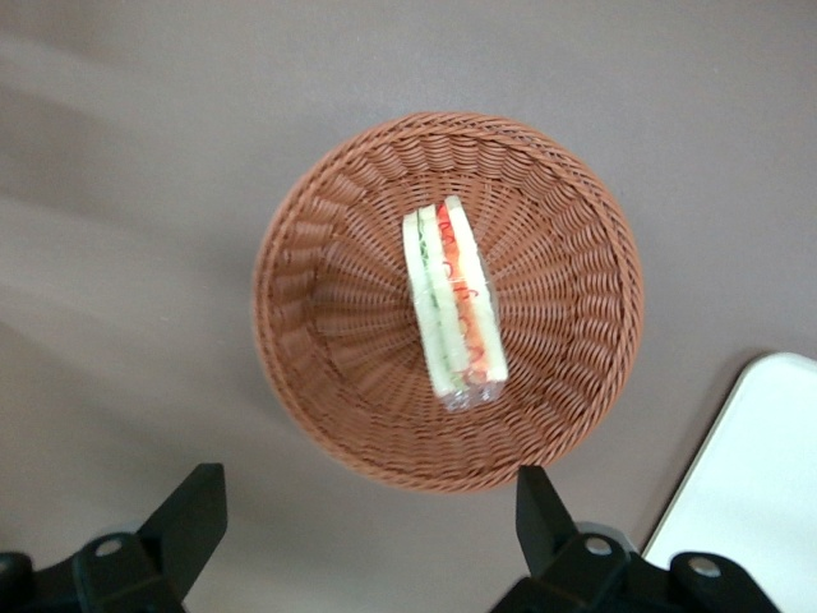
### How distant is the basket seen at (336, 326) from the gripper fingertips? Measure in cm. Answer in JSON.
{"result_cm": 26.5}

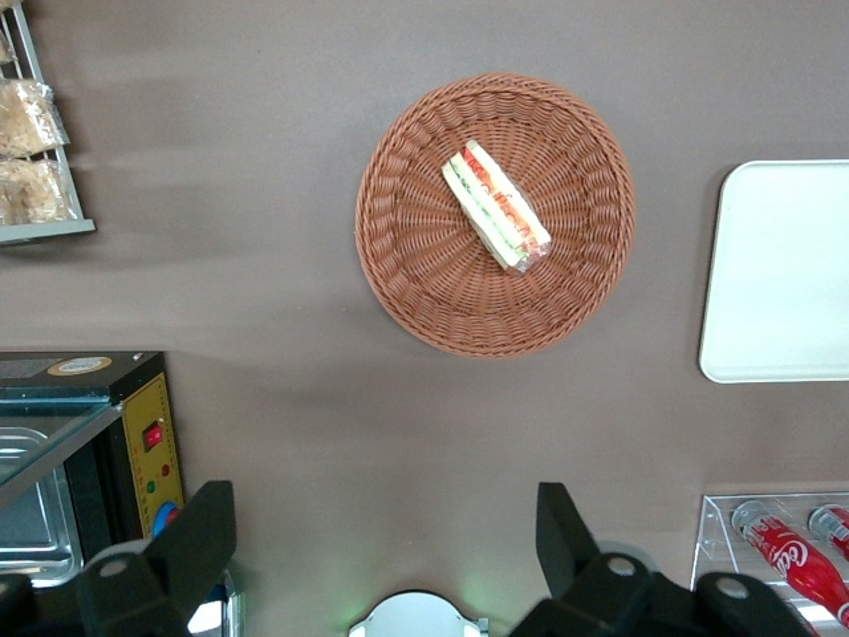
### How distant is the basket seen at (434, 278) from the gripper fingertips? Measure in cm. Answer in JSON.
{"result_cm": 44.7}

